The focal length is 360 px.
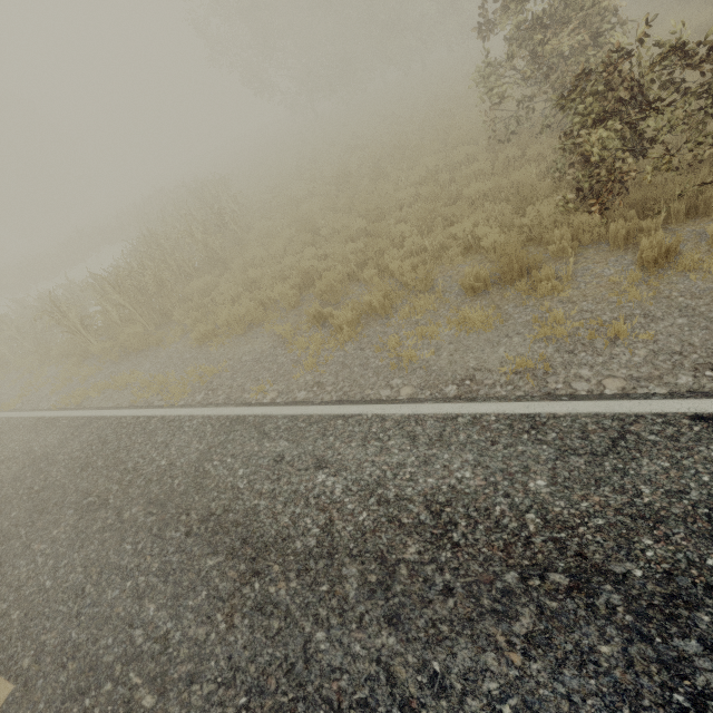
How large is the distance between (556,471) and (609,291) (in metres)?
3.03

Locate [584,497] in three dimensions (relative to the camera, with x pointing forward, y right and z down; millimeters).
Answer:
(3004, 1920, 1187)

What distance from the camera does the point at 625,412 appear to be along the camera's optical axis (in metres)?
3.45

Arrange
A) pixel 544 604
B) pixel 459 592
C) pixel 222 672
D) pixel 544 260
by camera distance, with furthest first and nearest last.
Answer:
pixel 544 260 → pixel 222 672 → pixel 459 592 → pixel 544 604

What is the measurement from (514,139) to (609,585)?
1119 cm

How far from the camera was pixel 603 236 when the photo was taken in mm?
5820

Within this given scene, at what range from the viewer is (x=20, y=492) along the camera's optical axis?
6160 millimetres

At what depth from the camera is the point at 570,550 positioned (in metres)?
2.76

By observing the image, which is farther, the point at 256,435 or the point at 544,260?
the point at 544,260

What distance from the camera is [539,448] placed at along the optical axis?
3.47m

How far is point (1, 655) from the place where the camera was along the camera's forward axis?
3.89 m

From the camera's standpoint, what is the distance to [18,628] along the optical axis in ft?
13.4

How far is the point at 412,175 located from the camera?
37.8 ft

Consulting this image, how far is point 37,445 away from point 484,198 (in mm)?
11020

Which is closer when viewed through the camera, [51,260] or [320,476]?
[320,476]

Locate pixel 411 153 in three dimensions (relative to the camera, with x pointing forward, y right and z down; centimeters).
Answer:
(1323, 205, -754)

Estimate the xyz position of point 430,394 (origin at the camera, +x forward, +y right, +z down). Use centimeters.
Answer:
(466, 97, 50)

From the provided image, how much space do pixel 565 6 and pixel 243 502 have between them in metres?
11.3

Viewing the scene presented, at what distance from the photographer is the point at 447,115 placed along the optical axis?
15031 mm

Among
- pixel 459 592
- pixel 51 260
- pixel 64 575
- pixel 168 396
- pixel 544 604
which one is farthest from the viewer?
pixel 51 260

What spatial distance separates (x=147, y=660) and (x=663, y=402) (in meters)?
5.40

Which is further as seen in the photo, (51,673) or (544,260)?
(544,260)
